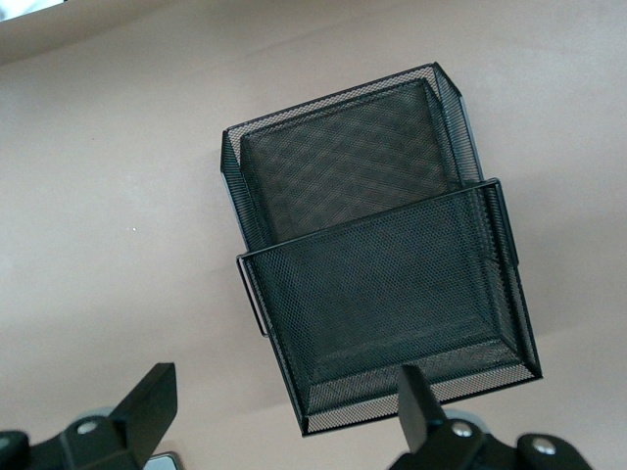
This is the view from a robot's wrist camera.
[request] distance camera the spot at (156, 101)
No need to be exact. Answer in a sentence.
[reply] The camera is 50 cm from the spot at (156, 101).
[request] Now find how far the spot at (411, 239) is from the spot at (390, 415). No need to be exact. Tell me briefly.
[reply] 22 cm or so.
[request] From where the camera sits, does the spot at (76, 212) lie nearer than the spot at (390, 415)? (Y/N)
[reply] N
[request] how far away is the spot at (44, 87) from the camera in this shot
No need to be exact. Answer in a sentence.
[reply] Its depth is about 50 cm.
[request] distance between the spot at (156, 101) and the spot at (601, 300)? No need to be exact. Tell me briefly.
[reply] approx 64 cm
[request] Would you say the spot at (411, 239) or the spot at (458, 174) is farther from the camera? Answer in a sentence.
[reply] The spot at (411, 239) is farther.
